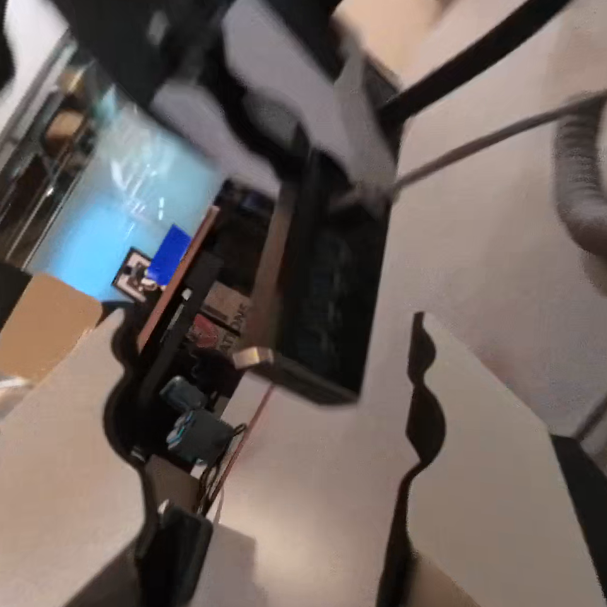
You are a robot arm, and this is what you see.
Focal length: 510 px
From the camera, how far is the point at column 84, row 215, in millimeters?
3830 millimeters
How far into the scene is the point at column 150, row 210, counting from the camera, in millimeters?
3988 millimeters
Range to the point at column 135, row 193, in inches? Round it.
156 inches
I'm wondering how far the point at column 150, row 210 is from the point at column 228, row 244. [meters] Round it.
0.65 meters
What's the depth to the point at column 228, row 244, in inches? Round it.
165 inches
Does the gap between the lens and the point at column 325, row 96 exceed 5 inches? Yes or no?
yes
